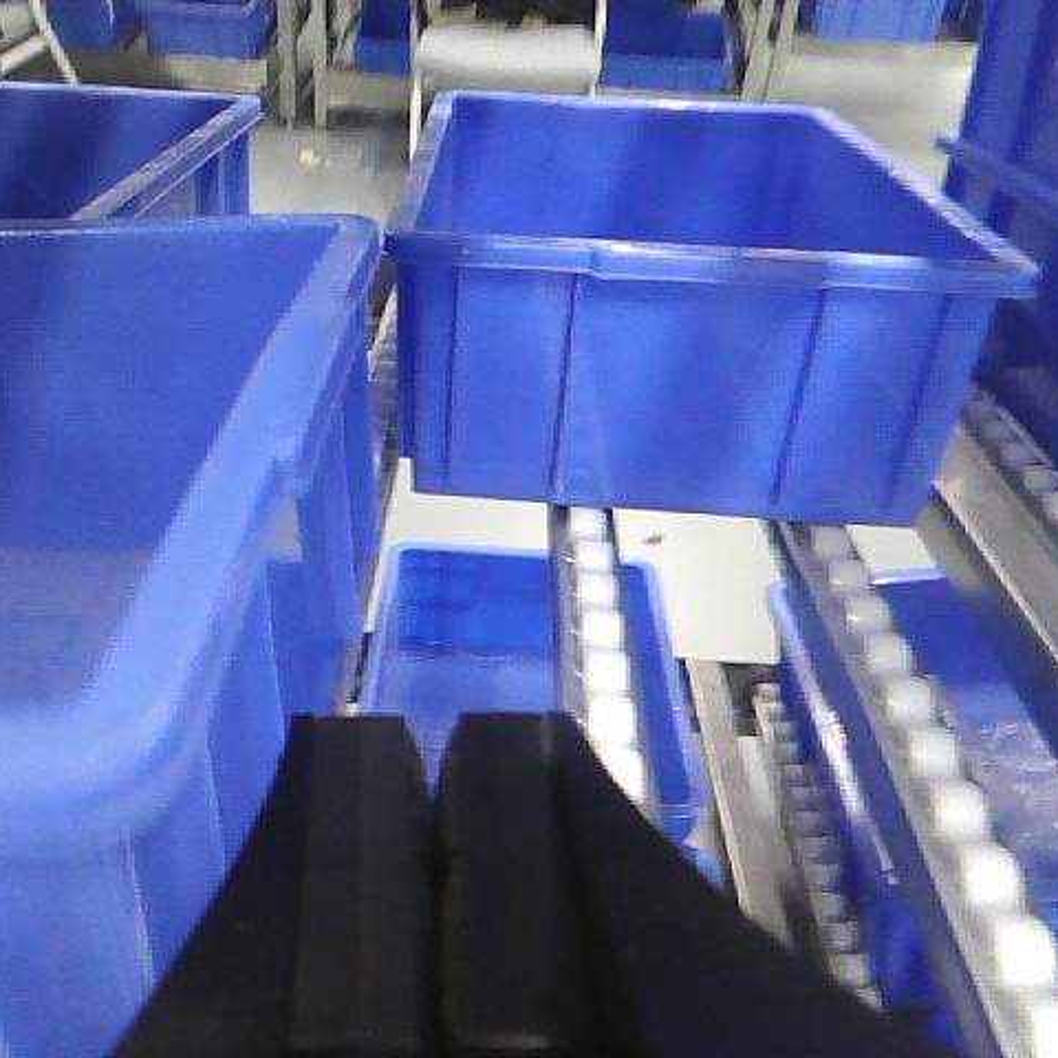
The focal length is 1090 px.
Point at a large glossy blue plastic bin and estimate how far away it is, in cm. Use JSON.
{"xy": [728, 309], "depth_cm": 58.9}
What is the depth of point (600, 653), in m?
0.57
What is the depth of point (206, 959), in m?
0.08
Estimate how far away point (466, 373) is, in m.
0.63
